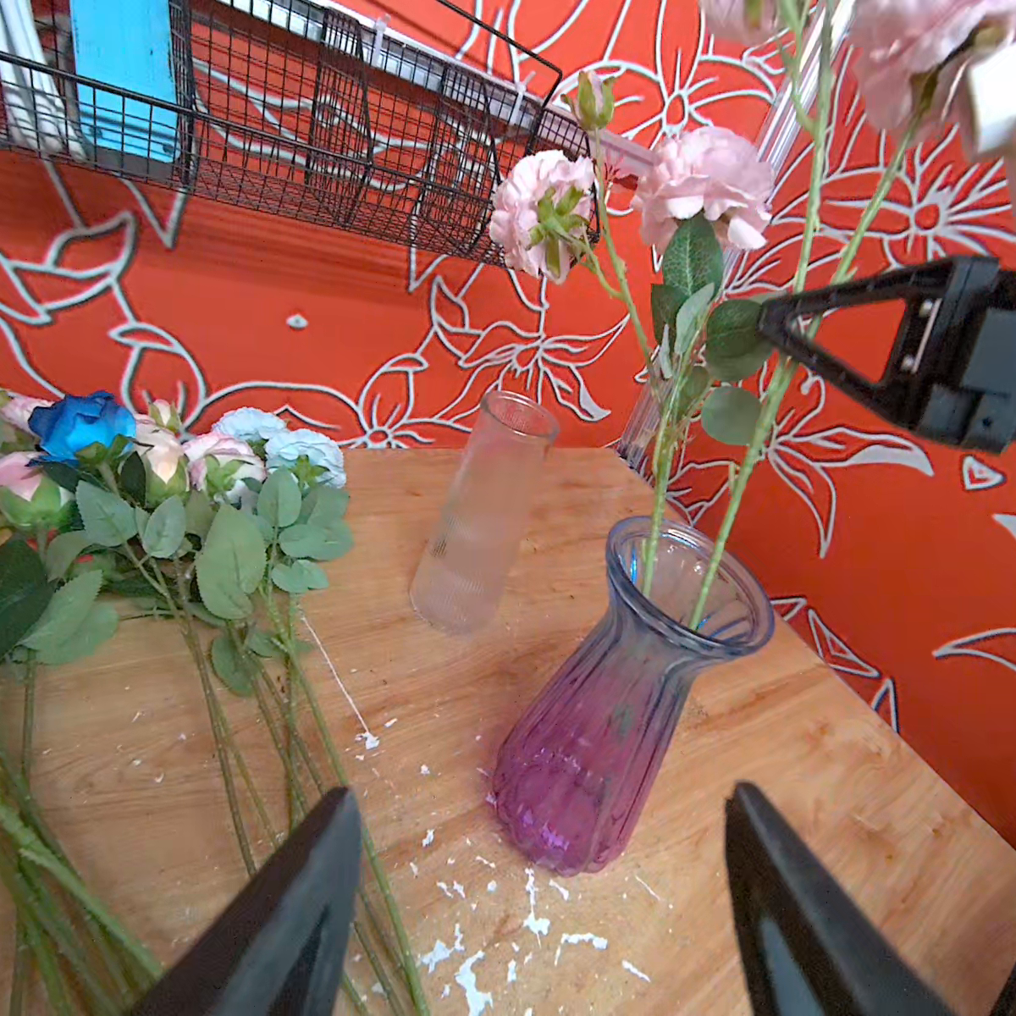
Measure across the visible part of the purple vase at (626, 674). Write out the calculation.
True size ~ 22.1 cm
Edges: (512, 840), (709, 556)
Apparent size = sqrt((709 - 512)**2 + (840 - 556)**2) = 346 px
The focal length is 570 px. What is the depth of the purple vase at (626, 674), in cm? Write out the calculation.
Distance from the camera = focal length * true size / apparent size = 570 * 22.1 / 346 = 36.4 cm
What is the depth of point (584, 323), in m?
0.826
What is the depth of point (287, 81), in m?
0.487
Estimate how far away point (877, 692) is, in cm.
72.5
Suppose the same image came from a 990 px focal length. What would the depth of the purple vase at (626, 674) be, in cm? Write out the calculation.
Distance from the camera = focal length * true size / apparent size = 990 * 22.1 / 346 = 63.2 cm
